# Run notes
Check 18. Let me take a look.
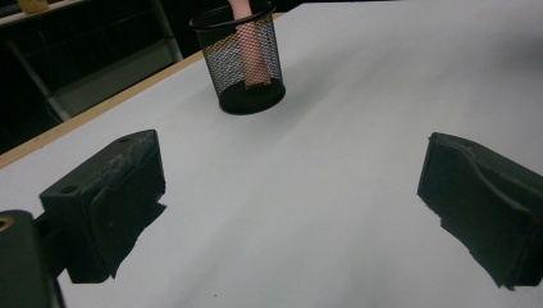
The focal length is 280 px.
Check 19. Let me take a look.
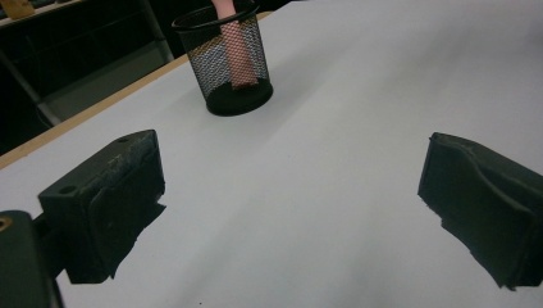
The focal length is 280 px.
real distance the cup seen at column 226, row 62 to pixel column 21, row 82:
59.6 inches
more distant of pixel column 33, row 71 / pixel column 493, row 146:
Pixel column 33, row 71
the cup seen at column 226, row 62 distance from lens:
11.0 inches
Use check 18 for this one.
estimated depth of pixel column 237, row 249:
7.3 inches
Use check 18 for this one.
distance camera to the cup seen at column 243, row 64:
11.3 inches
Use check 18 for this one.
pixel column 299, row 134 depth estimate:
10.7 inches
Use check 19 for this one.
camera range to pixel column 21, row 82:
50.3 inches
